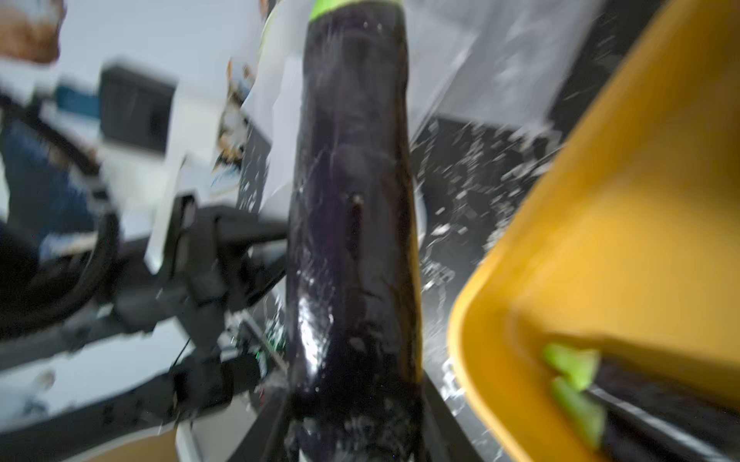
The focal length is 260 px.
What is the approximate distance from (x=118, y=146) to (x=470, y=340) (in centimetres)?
21.7

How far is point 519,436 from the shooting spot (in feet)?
0.478

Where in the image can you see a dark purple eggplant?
(352, 220)

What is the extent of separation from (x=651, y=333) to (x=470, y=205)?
0.441 feet

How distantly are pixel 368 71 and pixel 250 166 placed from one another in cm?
52.6

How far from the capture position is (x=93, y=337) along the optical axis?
5.71 inches

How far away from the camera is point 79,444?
29.8 centimetres

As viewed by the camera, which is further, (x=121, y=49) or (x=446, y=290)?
(x=121, y=49)

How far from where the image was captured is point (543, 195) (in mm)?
144

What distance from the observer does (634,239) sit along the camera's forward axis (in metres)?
0.159

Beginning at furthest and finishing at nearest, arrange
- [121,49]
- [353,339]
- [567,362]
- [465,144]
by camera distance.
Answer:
1. [121,49]
2. [465,144]
3. [567,362]
4. [353,339]

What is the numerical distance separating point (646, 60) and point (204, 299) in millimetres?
240

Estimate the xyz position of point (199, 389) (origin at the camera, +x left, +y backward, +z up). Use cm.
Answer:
(23.6, -38.3, -21.5)

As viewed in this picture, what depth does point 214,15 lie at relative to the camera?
1.700ft

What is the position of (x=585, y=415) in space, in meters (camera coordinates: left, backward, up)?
(-0.138, -0.157, -0.103)

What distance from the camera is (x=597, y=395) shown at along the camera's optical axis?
6.04 inches

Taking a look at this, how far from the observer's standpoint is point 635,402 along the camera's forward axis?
0.142 m

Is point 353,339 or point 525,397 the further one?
point 525,397
